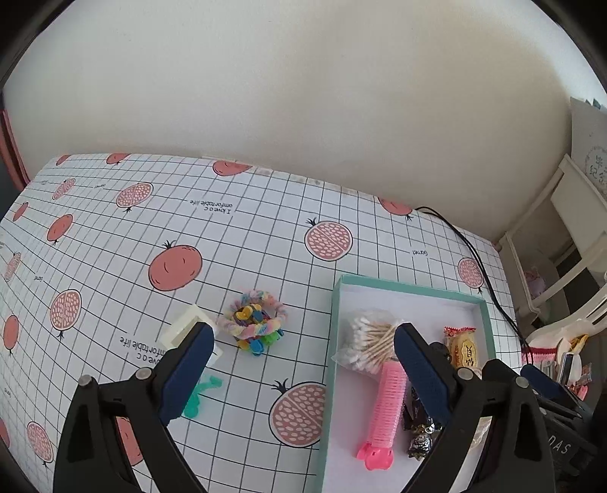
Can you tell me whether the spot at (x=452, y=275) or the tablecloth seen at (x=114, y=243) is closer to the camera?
the tablecloth seen at (x=114, y=243)
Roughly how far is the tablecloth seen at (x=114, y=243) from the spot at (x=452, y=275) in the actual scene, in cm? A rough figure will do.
51 centimetres
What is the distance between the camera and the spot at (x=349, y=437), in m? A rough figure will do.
0.17 metres
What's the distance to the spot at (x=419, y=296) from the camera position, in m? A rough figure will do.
0.27 metres
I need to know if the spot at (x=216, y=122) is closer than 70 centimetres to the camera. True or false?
true
